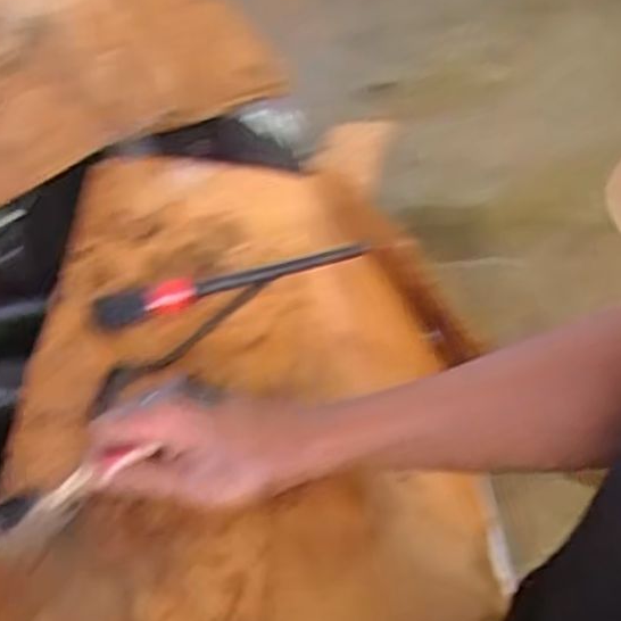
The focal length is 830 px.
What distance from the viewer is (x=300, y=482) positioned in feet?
1.773

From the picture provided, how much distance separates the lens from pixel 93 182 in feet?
2.369

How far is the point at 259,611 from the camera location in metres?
0.513

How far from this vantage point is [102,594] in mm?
513

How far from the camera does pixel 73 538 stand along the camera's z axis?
52.7 cm

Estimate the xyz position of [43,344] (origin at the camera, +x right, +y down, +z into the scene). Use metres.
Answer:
(-0.214, 0.027, 0.651)

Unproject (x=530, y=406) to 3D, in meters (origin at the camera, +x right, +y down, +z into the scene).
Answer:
(0.136, 0.060, 0.539)

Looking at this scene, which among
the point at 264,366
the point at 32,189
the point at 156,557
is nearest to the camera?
the point at 156,557

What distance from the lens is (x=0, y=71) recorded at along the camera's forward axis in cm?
72.6

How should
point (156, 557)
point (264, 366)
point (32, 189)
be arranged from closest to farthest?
1. point (156, 557)
2. point (264, 366)
3. point (32, 189)

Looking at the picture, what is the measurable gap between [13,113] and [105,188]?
0.341ft

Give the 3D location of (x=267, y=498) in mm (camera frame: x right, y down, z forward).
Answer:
(-28, 121, 539)

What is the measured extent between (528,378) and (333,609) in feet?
0.615

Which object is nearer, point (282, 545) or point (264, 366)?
point (282, 545)

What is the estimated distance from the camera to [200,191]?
717mm

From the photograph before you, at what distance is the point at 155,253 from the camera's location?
683 millimetres

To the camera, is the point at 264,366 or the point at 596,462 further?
the point at 264,366

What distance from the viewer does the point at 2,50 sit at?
28.86 inches

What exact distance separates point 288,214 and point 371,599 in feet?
1.096

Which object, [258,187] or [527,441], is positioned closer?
[527,441]

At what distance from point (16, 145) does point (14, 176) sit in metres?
0.028

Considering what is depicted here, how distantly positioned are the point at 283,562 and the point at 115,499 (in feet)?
0.378

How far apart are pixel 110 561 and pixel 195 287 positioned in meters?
0.214
